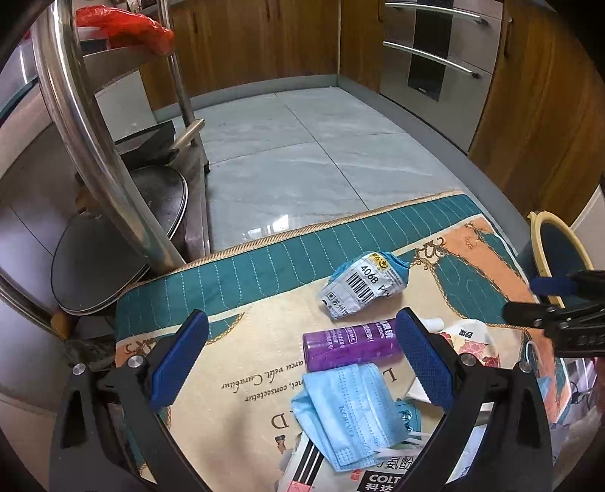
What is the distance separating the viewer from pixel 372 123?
92.9 cm

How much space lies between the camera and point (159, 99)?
3.273 ft

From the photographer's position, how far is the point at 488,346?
0.142 m

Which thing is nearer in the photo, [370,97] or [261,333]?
[261,333]

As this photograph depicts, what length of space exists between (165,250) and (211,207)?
1.439 ft

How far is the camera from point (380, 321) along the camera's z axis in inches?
6.87

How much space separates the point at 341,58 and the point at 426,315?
5.078ft

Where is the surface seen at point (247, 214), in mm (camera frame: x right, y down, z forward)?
(-141, -90, 601)

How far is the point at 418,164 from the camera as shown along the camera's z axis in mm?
732

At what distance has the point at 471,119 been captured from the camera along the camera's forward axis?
521mm

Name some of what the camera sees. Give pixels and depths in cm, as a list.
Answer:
- blue mask (350, 411): 12.3 cm

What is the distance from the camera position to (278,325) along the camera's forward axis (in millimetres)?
198

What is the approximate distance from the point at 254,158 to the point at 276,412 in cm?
76.5

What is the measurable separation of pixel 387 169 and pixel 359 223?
0.552m

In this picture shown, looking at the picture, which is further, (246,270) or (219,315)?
(246,270)

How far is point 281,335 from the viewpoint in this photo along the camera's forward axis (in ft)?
0.630

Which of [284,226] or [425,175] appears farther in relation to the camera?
[425,175]

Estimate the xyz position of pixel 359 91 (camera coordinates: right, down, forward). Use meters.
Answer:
(0.342, -0.911, 1.101)
